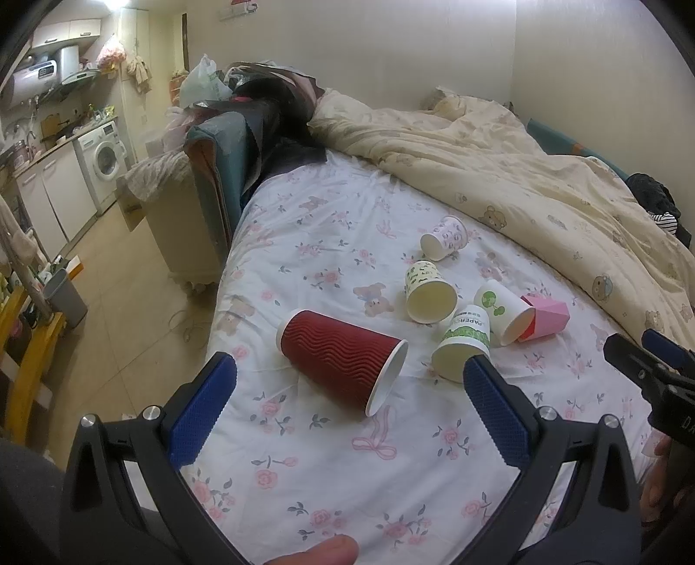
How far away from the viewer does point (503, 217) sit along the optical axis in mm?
494

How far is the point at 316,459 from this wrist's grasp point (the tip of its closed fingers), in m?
0.17

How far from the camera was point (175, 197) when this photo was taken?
2.026 feet

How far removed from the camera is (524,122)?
3.911ft

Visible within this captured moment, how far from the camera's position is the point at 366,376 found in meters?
0.22

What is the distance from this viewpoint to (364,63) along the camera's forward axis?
1.17m

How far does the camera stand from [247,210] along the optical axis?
52.2cm

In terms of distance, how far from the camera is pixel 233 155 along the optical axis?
0.45 metres

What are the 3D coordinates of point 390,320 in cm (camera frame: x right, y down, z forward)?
(5.6, 5.7, 35.8)

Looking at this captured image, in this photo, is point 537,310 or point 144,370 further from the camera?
point 144,370

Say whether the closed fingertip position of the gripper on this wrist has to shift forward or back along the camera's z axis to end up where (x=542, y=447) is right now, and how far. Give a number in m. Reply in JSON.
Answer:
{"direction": "back", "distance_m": 0.082}

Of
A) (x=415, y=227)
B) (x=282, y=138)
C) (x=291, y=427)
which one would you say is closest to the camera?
(x=291, y=427)

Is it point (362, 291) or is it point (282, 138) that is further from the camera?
point (282, 138)

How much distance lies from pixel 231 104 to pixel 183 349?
815 millimetres

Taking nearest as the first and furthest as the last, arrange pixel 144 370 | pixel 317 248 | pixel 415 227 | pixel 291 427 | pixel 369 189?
pixel 291 427, pixel 317 248, pixel 415 227, pixel 369 189, pixel 144 370

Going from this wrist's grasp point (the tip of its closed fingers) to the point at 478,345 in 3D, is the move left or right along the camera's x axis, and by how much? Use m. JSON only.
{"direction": "right", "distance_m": 0.138}

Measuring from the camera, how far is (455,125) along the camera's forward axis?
3.330 feet

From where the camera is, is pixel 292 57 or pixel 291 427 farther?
pixel 292 57

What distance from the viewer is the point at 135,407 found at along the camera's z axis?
616 mm

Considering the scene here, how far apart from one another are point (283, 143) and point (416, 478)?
1070 mm

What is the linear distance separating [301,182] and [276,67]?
2.779 feet

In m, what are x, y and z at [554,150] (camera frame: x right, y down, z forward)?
(1.046, -0.654, 0.946)

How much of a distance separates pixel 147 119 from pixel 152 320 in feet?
8.38

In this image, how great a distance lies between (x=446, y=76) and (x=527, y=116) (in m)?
0.56

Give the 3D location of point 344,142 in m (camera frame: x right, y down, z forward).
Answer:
(-0.016, -0.472, 0.842)

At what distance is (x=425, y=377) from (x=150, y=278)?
1303mm

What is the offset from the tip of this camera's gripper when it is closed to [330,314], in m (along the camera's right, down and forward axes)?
(-0.025, 0.013, 0.230)
